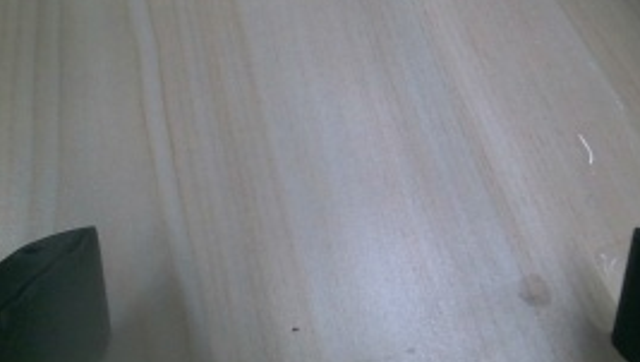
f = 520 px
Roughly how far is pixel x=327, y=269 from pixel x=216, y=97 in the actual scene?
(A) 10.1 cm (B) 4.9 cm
(B)
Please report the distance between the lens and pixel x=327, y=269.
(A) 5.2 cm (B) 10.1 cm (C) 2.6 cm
(B)
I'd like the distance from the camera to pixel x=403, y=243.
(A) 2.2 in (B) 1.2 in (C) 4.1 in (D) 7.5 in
(C)
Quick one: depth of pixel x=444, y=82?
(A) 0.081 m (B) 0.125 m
(B)
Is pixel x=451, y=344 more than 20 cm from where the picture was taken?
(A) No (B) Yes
(A)
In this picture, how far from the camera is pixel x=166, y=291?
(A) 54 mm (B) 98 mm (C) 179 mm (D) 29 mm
(B)
